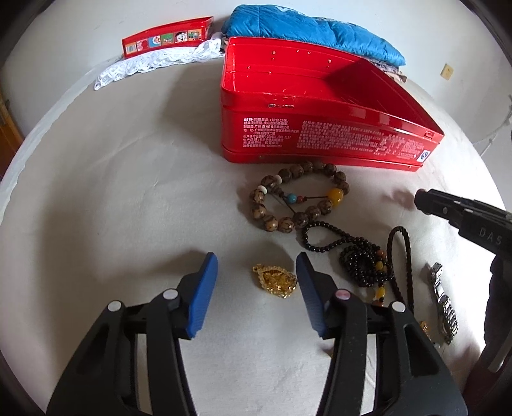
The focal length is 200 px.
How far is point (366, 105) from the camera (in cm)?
26.1
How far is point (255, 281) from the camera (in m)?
0.120
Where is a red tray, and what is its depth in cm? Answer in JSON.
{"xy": [296, 101], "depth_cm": 11.8}
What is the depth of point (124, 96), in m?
0.236
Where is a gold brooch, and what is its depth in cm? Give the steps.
Location: (276, 279)
Edge pixels: (252, 268), (294, 289)
Size in the image = √((294 - 252)² + (289 - 268)²) = 47 px
Actual size ≈ 3.0 cm
Depth = focal length × actual size / size in the image = 200 × 3.0 / 47 = 12.8 cm
